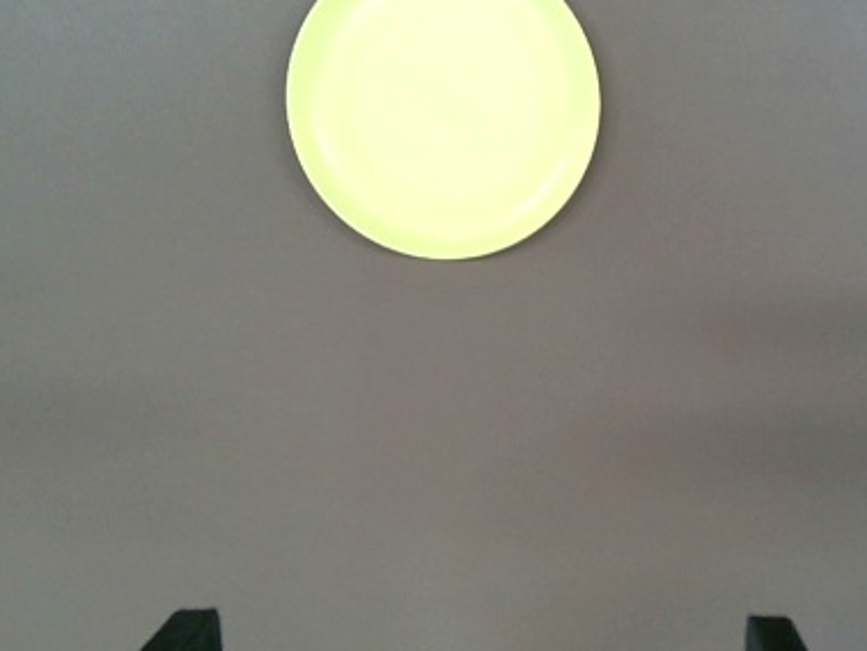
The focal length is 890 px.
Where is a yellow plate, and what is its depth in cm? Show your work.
Location: (441, 81)
Edge pixels: (287, 99), (599, 99)
Size in pixels = 599 - 287 = 312 px
Real size ≈ 18.5 cm
Distance from the camera = focal length * real size / size in pixels = 890 * 18.5 / 312 = 52.8 cm
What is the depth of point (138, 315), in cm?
56.5
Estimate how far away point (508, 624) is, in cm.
64.1
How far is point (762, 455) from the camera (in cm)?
61.7
